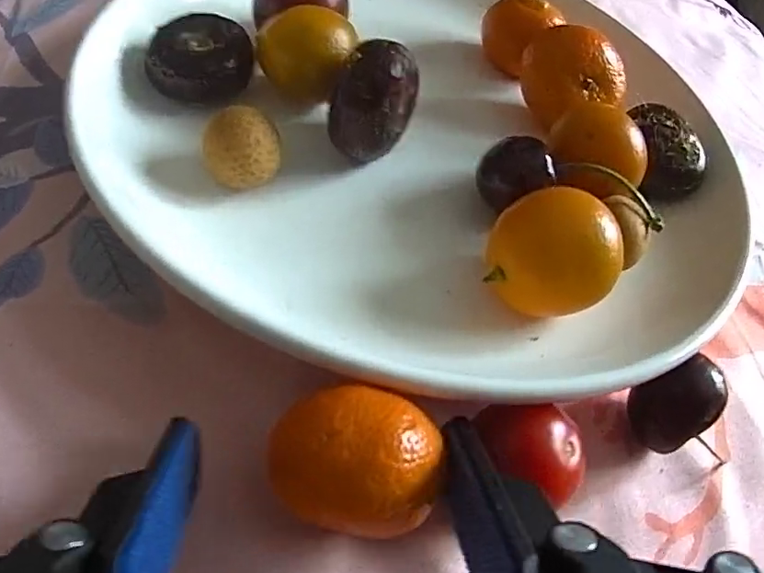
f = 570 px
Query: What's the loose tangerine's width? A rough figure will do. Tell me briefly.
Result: Just about 4 cm.
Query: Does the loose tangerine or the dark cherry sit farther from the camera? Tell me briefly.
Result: Farther: the dark cherry
